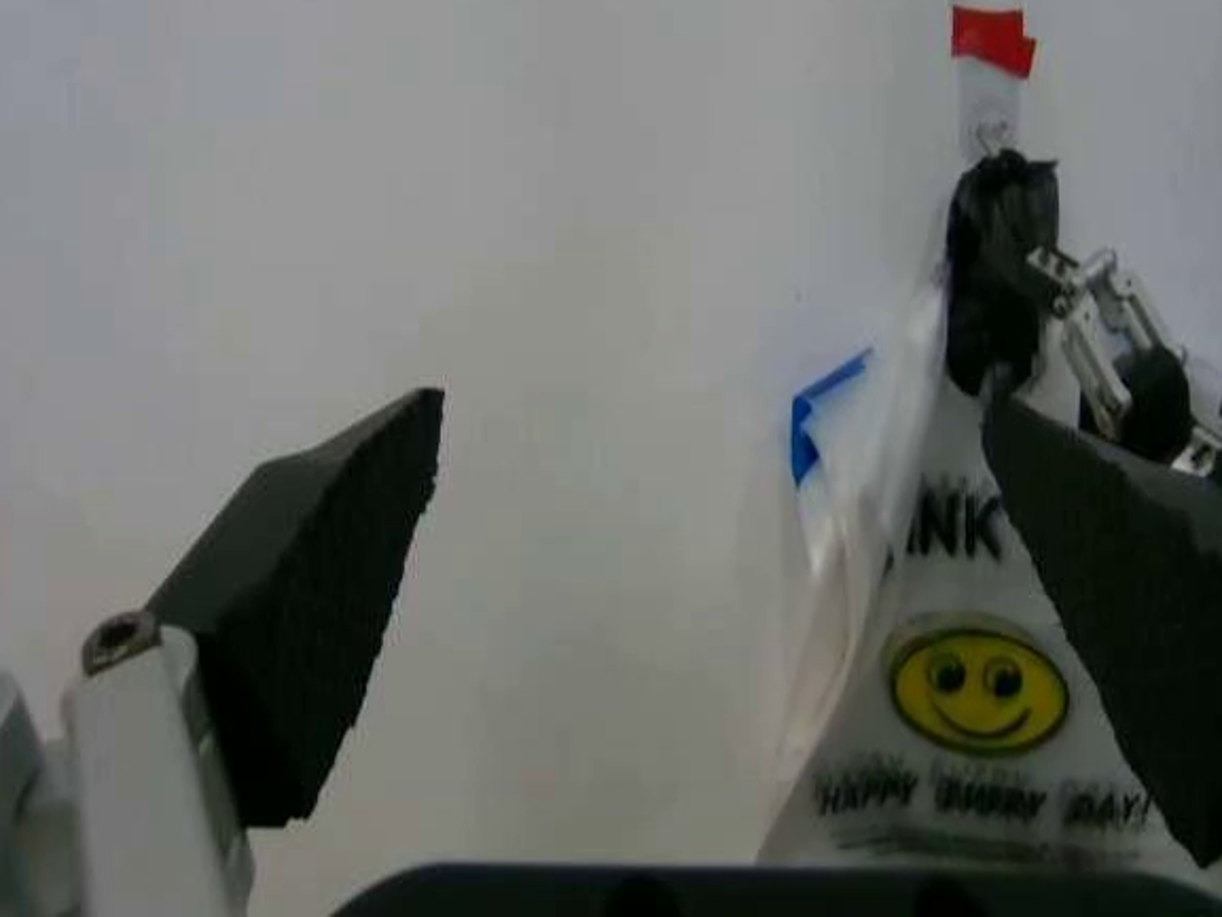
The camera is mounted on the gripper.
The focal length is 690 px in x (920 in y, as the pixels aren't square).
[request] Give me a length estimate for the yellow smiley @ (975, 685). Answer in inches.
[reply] The overall length of the yellow smiley @ (975, 685) works out to 4.3 in.
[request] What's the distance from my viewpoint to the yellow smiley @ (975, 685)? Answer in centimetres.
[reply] The camera is separated from the yellow smiley @ (975, 685) by 45.7 cm.
